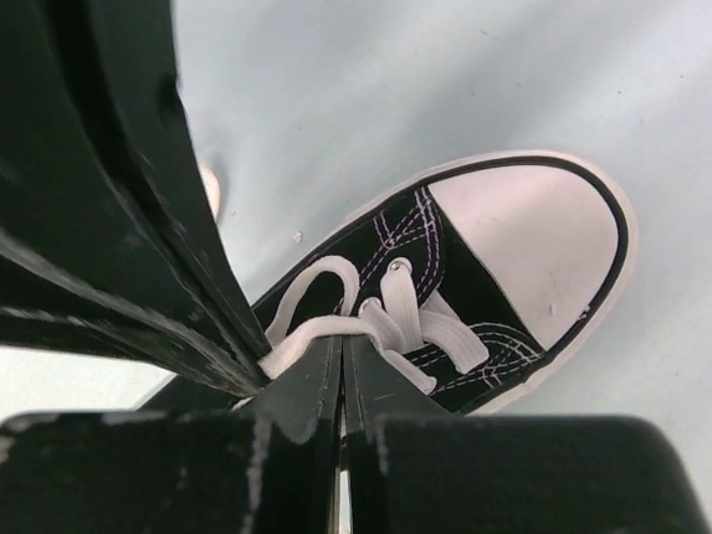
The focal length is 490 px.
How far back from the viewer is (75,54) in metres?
0.06

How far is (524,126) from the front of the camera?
0.674 ft

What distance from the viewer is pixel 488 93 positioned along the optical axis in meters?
0.21

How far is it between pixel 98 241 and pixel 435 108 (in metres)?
0.17

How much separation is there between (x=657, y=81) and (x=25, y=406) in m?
0.32

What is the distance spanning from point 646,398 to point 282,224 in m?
0.16

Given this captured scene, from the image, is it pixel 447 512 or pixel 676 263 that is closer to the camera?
pixel 447 512

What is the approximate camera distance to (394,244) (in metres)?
0.17

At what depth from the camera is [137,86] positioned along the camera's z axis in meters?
0.07

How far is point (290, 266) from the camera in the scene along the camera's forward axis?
0.21m

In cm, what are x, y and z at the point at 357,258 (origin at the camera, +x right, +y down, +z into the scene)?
(0.0, -0.3, 17.3)

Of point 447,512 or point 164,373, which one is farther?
point 164,373

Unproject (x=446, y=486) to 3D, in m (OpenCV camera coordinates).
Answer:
(0.006, 0.014, 0.031)

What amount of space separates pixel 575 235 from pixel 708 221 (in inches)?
2.89

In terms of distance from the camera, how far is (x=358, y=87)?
22.2cm

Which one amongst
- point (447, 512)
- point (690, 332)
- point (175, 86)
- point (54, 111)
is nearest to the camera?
point (447, 512)

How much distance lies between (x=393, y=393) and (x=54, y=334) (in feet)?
0.25

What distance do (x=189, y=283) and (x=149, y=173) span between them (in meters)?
0.02

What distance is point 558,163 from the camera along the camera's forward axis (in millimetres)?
162

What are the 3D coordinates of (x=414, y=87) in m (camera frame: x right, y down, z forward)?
(0.026, -0.080, 0.217)

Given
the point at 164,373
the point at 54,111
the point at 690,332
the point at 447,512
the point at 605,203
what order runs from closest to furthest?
the point at 447,512 → the point at 54,111 → the point at 605,203 → the point at 690,332 → the point at 164,373

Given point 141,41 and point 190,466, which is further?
point 141,41

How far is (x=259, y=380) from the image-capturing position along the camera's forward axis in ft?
0.41
